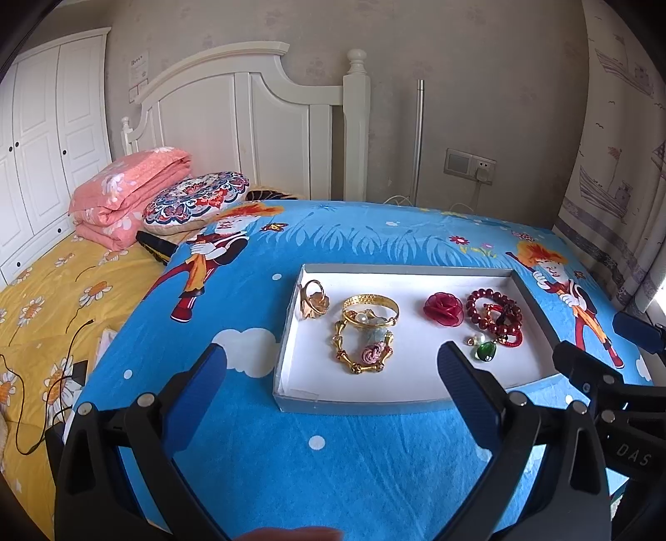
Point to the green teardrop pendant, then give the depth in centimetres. (484, 351), 22.0 centimetres
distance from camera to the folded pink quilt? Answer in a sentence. Its depth is about 72.3 centimetres.
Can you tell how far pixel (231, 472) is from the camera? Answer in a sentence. The camera is 14.4 centimetres from pixel (231, 472).
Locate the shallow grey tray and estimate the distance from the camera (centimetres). (287, 349), 22.2 centimetres
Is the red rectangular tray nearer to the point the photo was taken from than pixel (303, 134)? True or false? This image doesn't seem to have a red rectangular tray in it.
